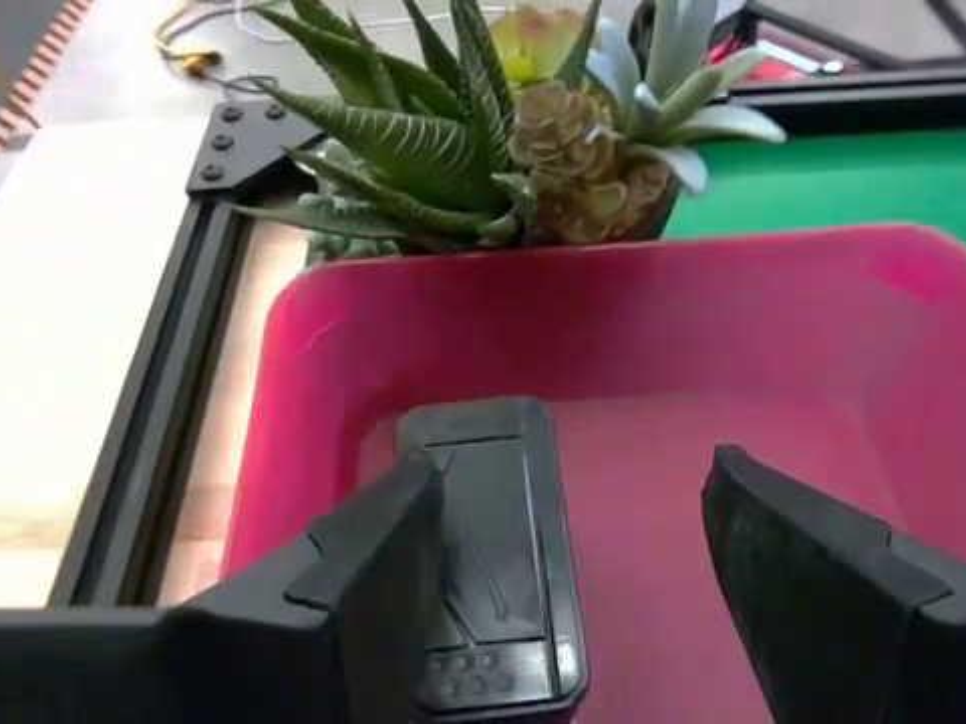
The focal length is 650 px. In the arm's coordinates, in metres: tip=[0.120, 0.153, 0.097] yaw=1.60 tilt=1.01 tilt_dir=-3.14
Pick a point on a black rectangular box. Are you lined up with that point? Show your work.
Black rectangular box: at (496, 544)
Where the gripper would land if it went straight down: (563, 518)
Gap right in the picture ≈ -0.012 m
Gap up in the picture ≈ -0.005 m
Picture right, in the arm's axes = (cos(yaw), sin(yaw)) = (cos(1.60), sin(1.60)) = (-0.029, 1.000)
Picture up, in the arm's axes = (-sin(yaw), cos(yaw)) = (-1.000, -0.029)
Move = gap right × picture right + gap up × picture up = -0.012 × (-0.029, 1.000) + (-0.005) × (-1.000, -0.029) = (0.005, -0.012) m
Goal = tip + move = (0.120, 0.153) + (0.005, -0.012) = (0.125, 0.141) m
Length of the move = √(0.005² + (-0.012)²) = 0.013 m
Lined up (within 0.02 m)? 0.013 < 0.02, so yes
